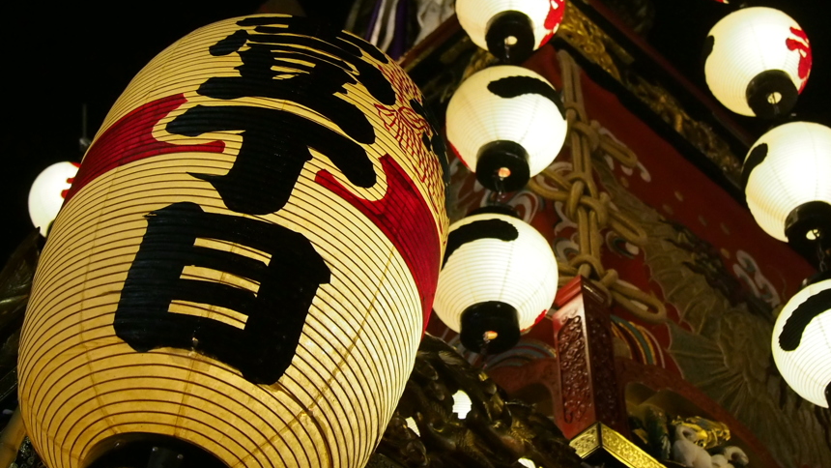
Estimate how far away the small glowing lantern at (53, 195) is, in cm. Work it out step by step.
Edge pixels: (73, 162), (40, 233)
Actual size: about 32.4 cm
Size in the image = sqrt((73 - 40)^2 + (233 - 162)^2) = 78 px
Focal length: about 1030 px
Distance = focal length * actual size / size in the image = 1030 * 32.4 / 78 = 427.8 cm
